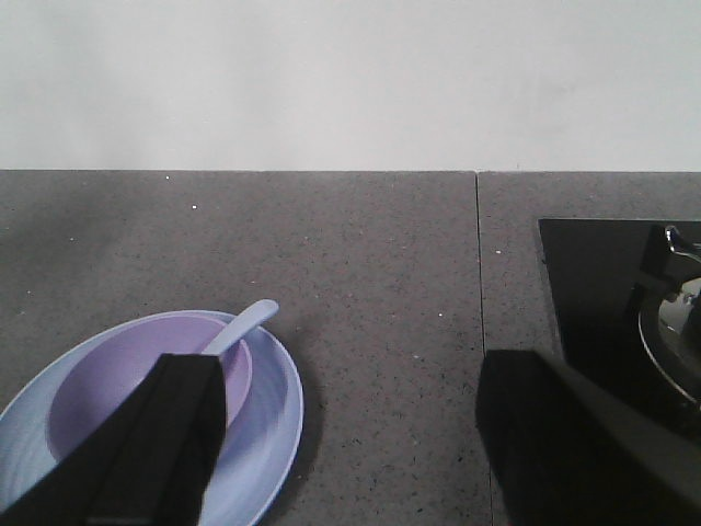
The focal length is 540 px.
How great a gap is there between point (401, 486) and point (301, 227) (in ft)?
1.03

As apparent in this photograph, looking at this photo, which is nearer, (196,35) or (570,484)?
(570,484)

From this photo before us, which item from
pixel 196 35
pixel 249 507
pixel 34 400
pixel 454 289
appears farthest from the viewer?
pixel 196 35

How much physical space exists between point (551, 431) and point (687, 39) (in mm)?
595

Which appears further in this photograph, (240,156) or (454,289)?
(240,156)

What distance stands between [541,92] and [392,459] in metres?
0.42

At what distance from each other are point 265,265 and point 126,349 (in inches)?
6.72

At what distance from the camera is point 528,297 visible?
0.48 meters

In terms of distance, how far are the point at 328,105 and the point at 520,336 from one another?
351 millimetres

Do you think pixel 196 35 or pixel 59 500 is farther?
pixel 196 35

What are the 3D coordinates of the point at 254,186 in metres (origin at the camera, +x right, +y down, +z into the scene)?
(-0.119, -0.073, 0.679)

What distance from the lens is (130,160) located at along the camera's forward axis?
0.73 metres

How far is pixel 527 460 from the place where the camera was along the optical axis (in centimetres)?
8.6

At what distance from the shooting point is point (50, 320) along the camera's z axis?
0.52 metres

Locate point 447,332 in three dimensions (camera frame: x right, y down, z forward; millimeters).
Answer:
(83, 75, 461)

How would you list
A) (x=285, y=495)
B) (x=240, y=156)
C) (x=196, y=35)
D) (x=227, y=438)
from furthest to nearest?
(x=240, y=156), (x=196, y=35), (x=227, y=438), (x=285, y=495)

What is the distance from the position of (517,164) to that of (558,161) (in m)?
0.04

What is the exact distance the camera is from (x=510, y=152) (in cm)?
64.2

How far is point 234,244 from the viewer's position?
1.919 ft

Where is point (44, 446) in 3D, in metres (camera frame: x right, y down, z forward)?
(-0.222, 0.147, 0.398)

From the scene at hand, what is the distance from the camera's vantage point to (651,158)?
0.62 m

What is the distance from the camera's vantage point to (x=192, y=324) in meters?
0.42

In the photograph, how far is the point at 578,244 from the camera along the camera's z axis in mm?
531
